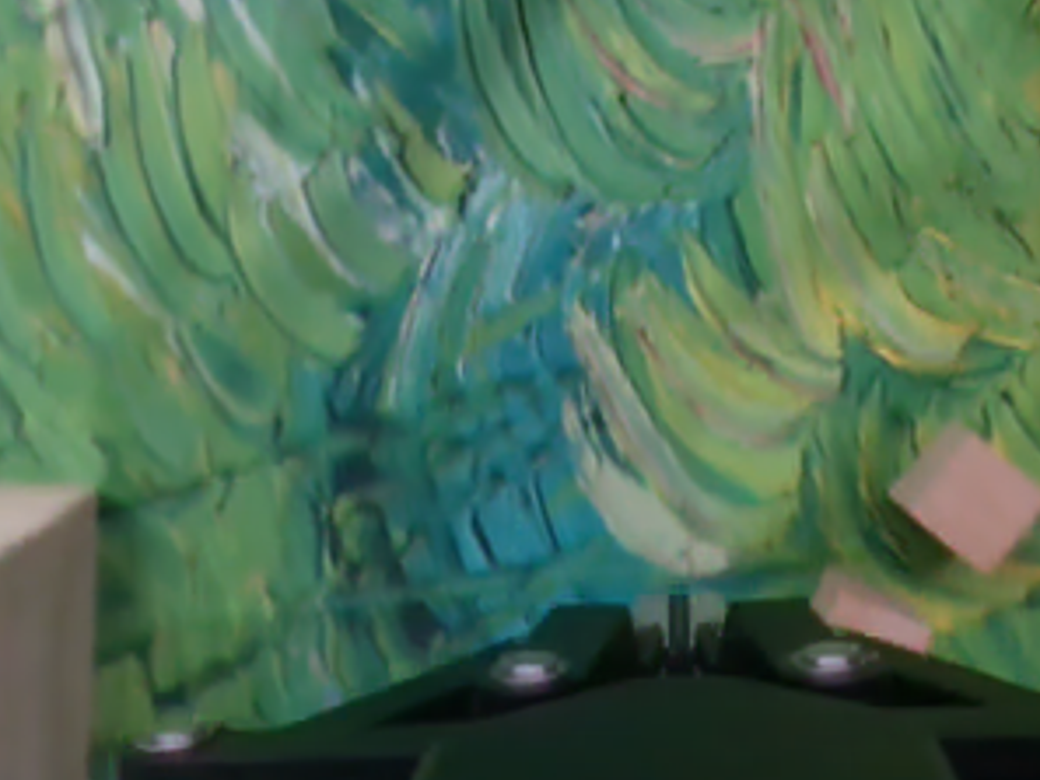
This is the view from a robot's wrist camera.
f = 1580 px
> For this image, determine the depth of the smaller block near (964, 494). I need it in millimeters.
That's 304 millimeters.
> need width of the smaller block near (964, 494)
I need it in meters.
It's about 0.024 meters across.
